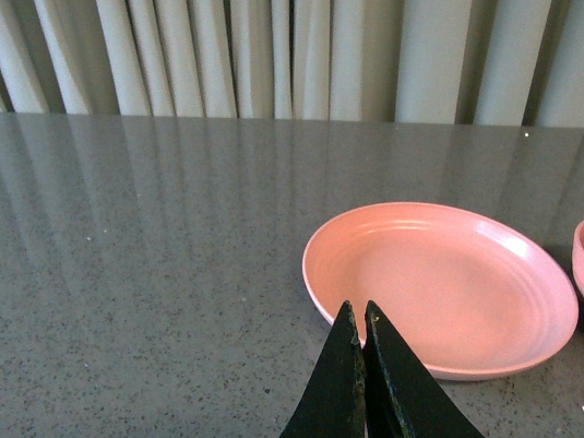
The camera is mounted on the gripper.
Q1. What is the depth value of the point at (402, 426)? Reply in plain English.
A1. It's about 2.5 in away.

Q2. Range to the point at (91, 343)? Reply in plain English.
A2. It's roughly 11.8 in from the lens.

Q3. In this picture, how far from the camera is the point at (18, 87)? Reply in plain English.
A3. Maybe 28.1 in.

